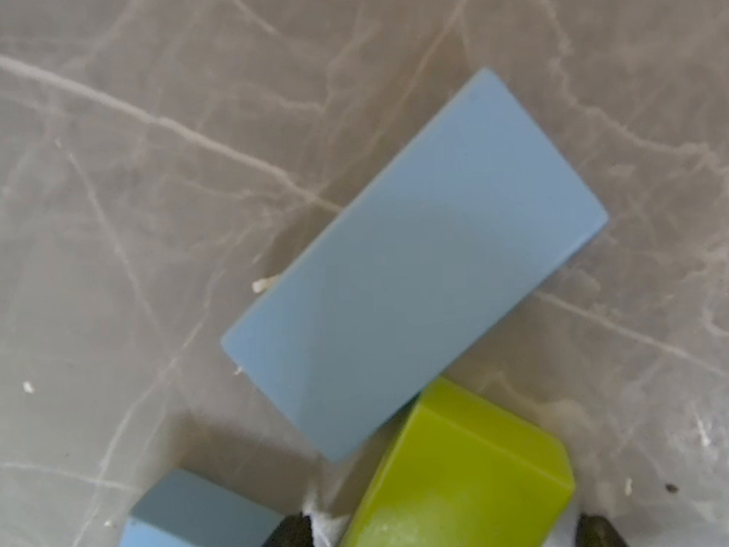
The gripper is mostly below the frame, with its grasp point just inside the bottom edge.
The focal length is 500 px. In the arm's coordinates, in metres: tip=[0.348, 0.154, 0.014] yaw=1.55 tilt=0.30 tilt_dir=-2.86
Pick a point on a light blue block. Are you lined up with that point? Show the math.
Light blue block: at (475, 214)
Spot straight below the gripper: (437, 544)
Gap right in the picture: about 0.007 m
Gap up in the picture: about 0.060 m
Picture right, in the arm's axes = (cos(yaw), sin(yaw)) = (cos(1.55), sin(1.55)) = (0.021, 1.000)
Picture up, in the arm's axes = (-sin(yaw), cos(yaw)) = (-1.000, 0.021)
Move = gap right * picture right + gap up * picture up = 0.007 * (0.021, 1.000) + 0.060 * (-1.000, 0.021) = (-0.060, 0.008) m
Goal = tip + move = (0.348, 0.154) + (-0.060, 0.008) = (0.288, 0.162) m
Distance to move = sqrt((-0.060)^2 + 0.008^2) = 0.061 m
Lined up (within 0.02 m)? 0.061 >= 0.02, so no
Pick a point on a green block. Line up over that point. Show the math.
Green block: at (471, 489)
Spot straight below the gripper: (437, 544)
Gap right in the picture: about 0.007 m
Gap up in the picture: about 0.018 m
Picture right, in the arm's axes = (cos(yaw), sin(yaw)) = (cos(1.55), sin(1.55)) = (0.021, 1.000)
Picture up, in the arm's axes = (-sin(yaw), cos(yaw)) = (-1.000, 0.021)
Move = gap right * picture right + gap up * picture up = 0.007 * (0.021, 1.000) + 0.018 * (-1.000, 0.021) = (-0.018, 0.007) m
Goal = tip + move = (0.348, 0.154) + (-0.018, 0.007) = (0.330, 0.161) m
Distance to move = sqrt((-0.018)^2 + 0.007^2) = 0.019 m
Lined up before the move (within 0.02 m)? 0.019 < 0.02, so yes
